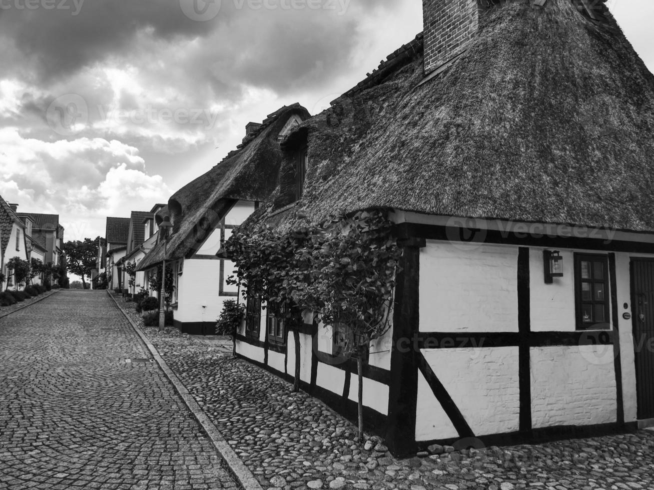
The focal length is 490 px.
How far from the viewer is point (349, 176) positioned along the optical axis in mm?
7695

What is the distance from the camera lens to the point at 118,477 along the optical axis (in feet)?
15.5

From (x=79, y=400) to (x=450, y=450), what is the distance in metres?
5.53

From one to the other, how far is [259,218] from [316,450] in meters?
7.11

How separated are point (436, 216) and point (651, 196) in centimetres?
292

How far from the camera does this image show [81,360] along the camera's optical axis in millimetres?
10836

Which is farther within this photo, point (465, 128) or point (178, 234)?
point (178, 234)

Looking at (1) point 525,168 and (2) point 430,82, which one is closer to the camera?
(1) point 525,168

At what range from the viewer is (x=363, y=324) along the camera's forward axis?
5.74 m

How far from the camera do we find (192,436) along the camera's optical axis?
602cm

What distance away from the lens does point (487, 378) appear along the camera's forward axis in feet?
18.8

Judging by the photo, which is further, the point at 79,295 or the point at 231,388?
the point at 79,295

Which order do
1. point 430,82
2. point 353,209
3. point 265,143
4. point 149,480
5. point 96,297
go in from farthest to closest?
point 96,297 > point 265,143 > point 430,82 > point 353,209 > point 149,480

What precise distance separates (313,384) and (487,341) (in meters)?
3.18

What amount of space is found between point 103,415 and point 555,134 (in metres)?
7.17

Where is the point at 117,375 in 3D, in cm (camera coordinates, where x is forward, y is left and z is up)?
(943, 401, -251)

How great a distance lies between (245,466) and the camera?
4.98 metres

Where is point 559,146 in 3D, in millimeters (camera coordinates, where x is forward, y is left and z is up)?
(6375, -3013, 1282)

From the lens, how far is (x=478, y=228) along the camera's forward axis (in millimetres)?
5789

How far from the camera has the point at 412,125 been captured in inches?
279

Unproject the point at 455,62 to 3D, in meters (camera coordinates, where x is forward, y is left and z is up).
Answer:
(7.77, -2.02, 2.88)

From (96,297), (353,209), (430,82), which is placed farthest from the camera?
(96,297)

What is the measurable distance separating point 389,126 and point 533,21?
2694 mm
